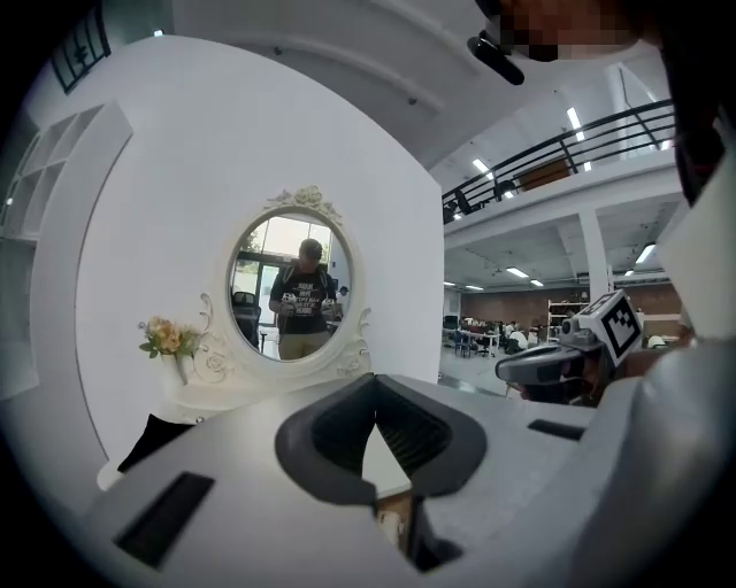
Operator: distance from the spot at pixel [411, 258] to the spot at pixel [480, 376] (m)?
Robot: 3.77 meters
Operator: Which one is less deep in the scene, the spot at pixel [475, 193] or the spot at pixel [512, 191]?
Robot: the spot at pixel [512, 191]
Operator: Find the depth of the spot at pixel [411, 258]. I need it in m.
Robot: 0.85 meters
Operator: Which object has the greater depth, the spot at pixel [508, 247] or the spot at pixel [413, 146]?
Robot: the spot at pixel [413, 146]
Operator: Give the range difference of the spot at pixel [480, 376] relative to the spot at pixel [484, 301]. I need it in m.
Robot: -2.16 meters
